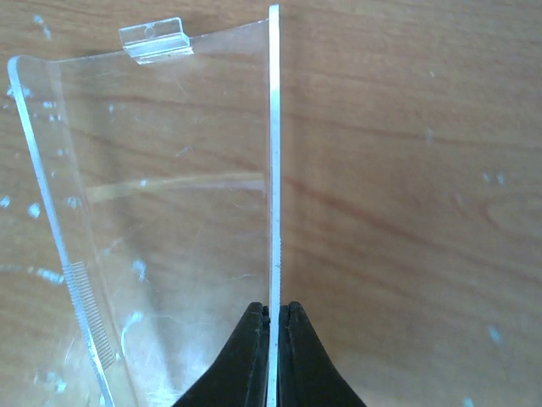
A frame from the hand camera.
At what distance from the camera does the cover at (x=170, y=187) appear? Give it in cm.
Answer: Looks like 11.3 centimetres.
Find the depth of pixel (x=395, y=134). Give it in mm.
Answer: It's 104 millimetres away.
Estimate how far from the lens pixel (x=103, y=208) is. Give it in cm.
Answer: 11.5 centimetres, roughly.
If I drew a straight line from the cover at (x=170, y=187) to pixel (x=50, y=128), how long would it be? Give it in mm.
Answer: That's roughly 50 millimetres.
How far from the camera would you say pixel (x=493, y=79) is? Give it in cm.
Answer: Its depth is about 10.1 centimetres.
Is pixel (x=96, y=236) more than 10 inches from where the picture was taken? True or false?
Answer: False
